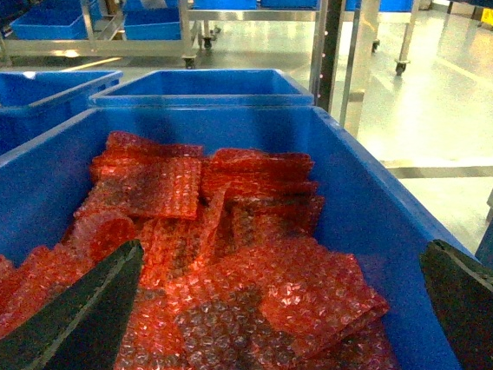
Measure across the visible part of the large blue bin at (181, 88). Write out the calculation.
Actual size ≈ 35.0 cm
Endpoints: (109, 88), (304, 88)
Apparent size = 304 - 109 = 195 px
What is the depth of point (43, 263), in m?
0.264
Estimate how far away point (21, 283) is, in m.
0.240
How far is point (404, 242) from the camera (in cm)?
22.6
